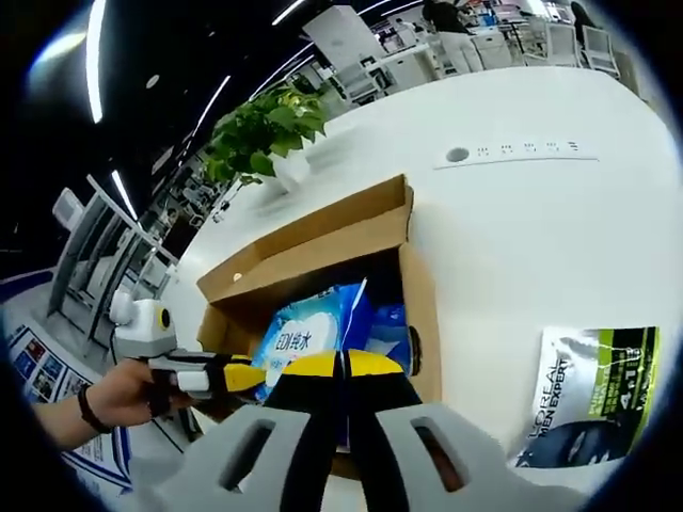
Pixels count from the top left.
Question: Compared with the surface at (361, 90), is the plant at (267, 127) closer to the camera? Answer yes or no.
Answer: yes

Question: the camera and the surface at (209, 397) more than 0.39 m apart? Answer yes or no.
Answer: no

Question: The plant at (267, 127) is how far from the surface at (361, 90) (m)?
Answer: 2.817 m

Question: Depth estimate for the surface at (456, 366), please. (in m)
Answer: 0.157 m

